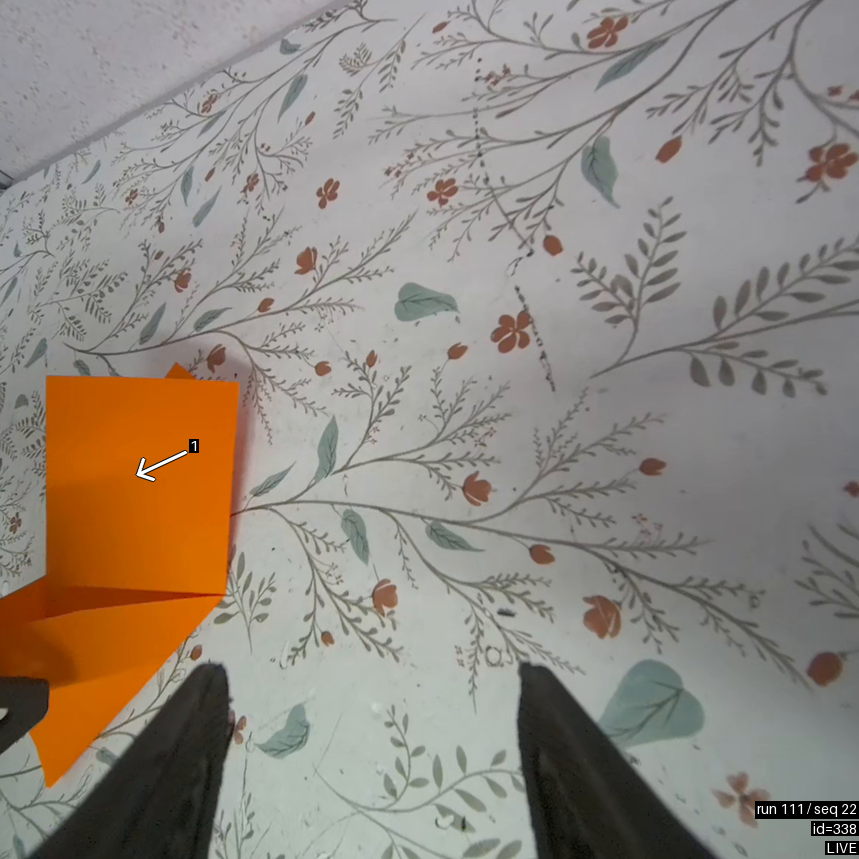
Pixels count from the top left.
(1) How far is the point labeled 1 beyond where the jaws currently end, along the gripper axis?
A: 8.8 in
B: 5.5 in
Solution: B: 5.5 in
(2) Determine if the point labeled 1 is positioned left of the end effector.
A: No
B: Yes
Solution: B: Yes
